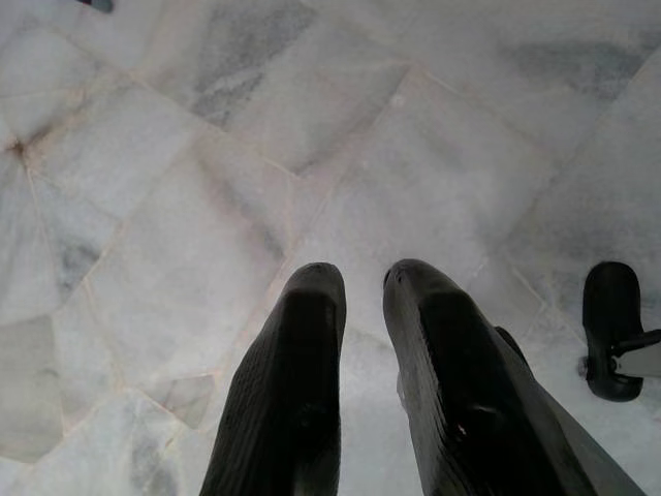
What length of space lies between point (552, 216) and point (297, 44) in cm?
49.0

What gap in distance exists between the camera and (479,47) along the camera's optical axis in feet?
2.125

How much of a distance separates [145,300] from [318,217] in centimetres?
34.0

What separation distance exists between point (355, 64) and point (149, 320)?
1.832 ft

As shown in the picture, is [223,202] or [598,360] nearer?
[598,360]

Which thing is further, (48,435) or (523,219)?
(48,435)

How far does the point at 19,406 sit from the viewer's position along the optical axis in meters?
0.771

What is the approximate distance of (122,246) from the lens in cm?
73.9

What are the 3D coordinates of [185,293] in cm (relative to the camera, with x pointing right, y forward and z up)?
(-25.8, 71.6, -7.8)

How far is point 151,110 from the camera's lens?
0.737 meters

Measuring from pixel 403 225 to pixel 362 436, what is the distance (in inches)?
13.37

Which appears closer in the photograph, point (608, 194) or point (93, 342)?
point (608, 194)

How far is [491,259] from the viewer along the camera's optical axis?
2.096 feet

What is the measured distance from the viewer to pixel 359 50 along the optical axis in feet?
2.222

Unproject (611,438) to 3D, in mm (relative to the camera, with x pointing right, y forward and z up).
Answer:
(402, 607, -276)

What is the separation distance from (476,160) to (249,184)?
1.205 ft

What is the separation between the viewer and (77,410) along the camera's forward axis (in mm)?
750

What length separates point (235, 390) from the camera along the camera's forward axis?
0.218 ft

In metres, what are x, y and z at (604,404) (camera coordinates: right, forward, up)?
(0.394, 0.610, -0.228)

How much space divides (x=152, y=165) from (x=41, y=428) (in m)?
0.523

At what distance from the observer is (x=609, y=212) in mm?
615
